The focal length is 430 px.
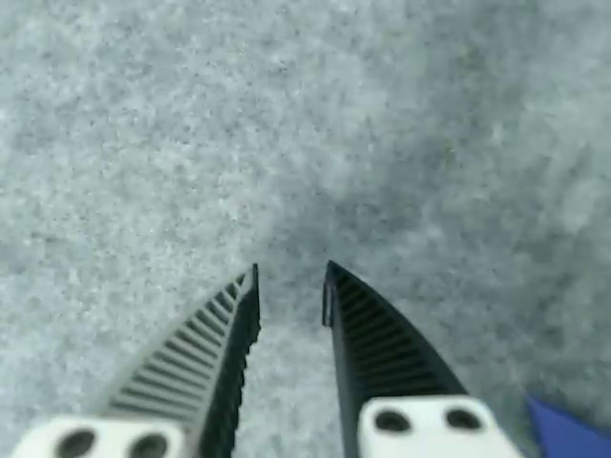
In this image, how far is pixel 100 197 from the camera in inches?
5.27

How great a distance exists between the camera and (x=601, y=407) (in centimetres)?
12.3

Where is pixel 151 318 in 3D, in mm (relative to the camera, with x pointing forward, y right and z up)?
(136, -45, -29)

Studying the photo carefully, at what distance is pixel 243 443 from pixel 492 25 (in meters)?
0.141

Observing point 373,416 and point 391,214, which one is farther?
point 391,214

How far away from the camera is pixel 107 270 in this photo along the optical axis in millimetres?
136

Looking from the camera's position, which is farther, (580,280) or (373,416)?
(580,280)

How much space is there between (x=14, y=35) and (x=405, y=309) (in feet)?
0.473

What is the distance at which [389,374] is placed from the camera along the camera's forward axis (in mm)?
84

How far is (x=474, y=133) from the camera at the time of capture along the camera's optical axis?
0.395ft

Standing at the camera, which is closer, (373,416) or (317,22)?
(373,416)

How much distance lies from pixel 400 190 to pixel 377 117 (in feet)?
0.071

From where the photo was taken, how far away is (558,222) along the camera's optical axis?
0.395 ft

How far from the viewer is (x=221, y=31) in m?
0.127

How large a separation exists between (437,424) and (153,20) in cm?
12.7

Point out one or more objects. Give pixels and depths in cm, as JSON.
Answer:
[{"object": "dark blue triangle", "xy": [565, 431], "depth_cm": 11.5}]

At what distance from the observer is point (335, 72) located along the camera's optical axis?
0.406 ft

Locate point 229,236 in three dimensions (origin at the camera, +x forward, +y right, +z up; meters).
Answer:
(0.131, -0.020, -0.004)
